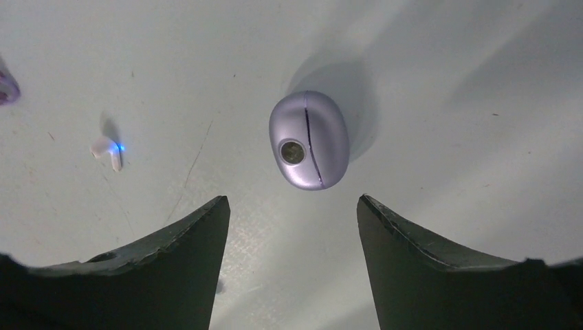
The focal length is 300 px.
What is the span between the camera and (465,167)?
18.9cm

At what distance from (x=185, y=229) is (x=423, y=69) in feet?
0.502

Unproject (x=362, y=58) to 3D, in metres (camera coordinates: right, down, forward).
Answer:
(0.040, -0.064, 0.174)

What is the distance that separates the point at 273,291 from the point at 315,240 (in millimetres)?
77

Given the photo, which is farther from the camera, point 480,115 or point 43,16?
point 43,16

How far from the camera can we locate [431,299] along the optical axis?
0.070 meters

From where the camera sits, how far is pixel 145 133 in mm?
228

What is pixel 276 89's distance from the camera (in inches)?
7.56

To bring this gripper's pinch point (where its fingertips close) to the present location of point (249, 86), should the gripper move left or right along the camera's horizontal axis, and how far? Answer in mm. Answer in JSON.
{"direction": "left", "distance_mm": 28}

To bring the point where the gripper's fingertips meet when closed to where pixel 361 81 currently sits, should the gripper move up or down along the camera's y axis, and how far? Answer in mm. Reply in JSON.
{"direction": "up", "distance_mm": 69}

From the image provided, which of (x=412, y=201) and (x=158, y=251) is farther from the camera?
(x=412, y=201)

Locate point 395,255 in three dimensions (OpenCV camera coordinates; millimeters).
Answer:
(33, 28, 94)

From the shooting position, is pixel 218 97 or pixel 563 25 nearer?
pixel 563 25

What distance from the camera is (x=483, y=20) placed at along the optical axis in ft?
0.506

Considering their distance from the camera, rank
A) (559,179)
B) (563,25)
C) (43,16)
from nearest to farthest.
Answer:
(563,25)
(559,179)
(43,16)

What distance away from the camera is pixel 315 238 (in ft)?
0.781

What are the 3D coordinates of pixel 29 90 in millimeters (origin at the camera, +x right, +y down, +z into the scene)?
(-210, -60, 233)

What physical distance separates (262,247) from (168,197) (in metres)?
0.092

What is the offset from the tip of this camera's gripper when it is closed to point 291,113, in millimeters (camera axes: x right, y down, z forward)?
(-1, -48, 22)

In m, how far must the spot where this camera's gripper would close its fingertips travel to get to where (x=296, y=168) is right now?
0.036

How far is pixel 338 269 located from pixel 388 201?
0.077m

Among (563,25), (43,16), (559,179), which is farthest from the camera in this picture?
(43,16)

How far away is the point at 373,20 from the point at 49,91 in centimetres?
24.6

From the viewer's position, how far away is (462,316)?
0.199ft

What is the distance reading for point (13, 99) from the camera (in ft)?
0.781

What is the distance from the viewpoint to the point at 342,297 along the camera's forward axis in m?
0.260

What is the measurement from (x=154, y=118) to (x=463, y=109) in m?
0.210
